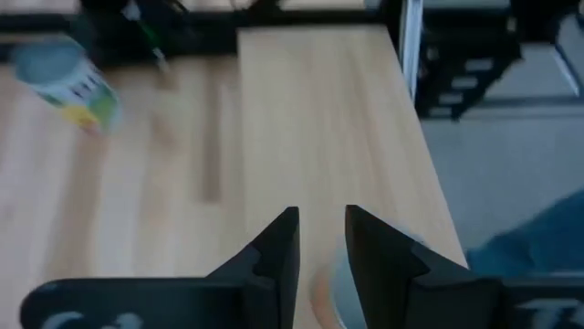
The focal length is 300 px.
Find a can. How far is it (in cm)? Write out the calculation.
Location: (56, 68)
Endpoints: (50, 104), (89, 58)
Span in pixels = sqrt((89 - 50)^2 + (104 - 58)^2) = 60 px
Actual span ≈ 6.0 cm
Depth = focal length * actual span / span in pixels = 300 * 6.0 / 60 = 30.0 cm
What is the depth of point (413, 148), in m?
0.31
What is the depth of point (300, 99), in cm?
33.4
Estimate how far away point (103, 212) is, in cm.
31.2
